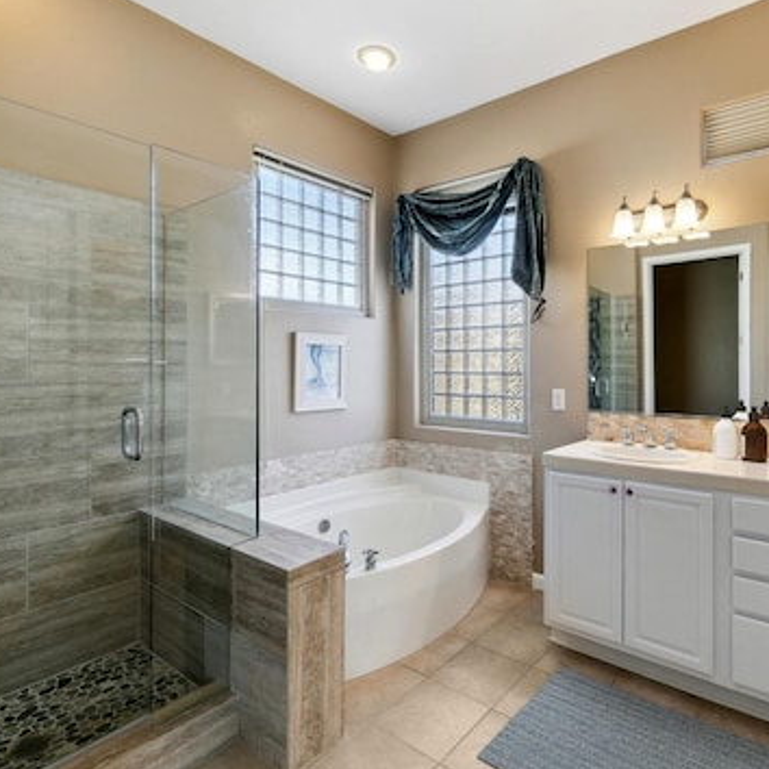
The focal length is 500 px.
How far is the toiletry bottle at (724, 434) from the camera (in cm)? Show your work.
Edges: (726, 414), (725, 460)
Real span ≈ 20.0 cm
Span in the image = √((726 - 725)² + (460 - 414)²) = 46 px
Distance from the camera = focal length × real span / span in the image = 500 × 20.0 / 46 = 217.4 cm
